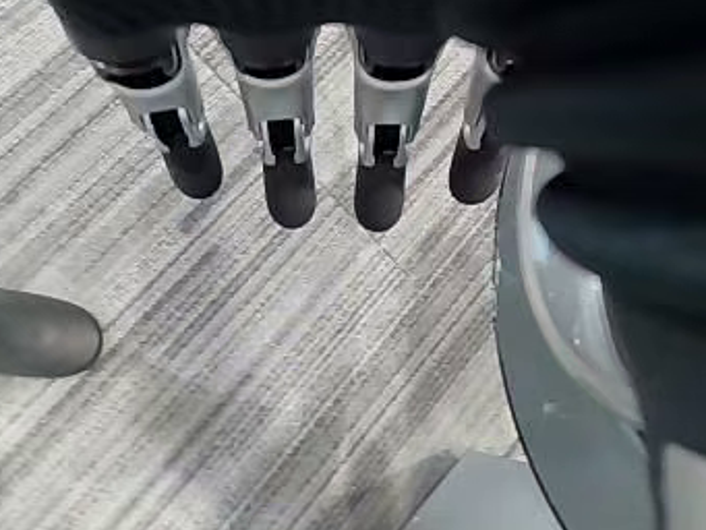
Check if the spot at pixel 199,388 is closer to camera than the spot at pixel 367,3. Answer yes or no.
no
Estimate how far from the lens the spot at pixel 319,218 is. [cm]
56.3
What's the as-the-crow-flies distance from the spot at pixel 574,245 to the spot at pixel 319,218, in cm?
50.2
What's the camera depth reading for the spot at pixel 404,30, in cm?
8.1
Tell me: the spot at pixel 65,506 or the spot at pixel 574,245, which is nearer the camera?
spot at pixel 574,245
